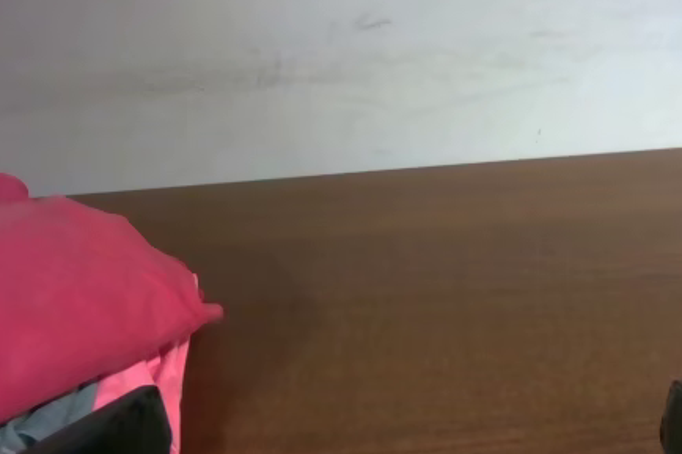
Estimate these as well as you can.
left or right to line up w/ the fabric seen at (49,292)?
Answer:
left
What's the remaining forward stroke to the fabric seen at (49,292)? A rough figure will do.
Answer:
roughly 5 in
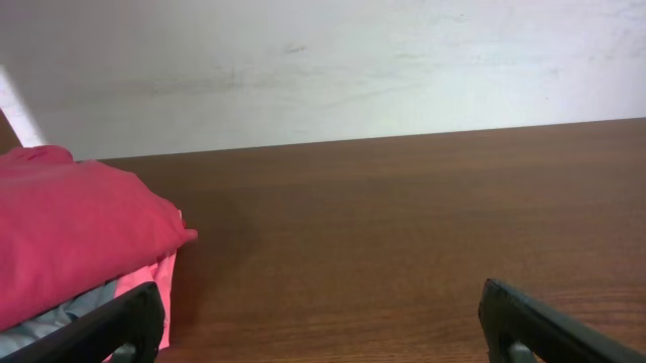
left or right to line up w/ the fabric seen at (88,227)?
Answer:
left
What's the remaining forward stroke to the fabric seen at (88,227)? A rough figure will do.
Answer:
roughly 5 in
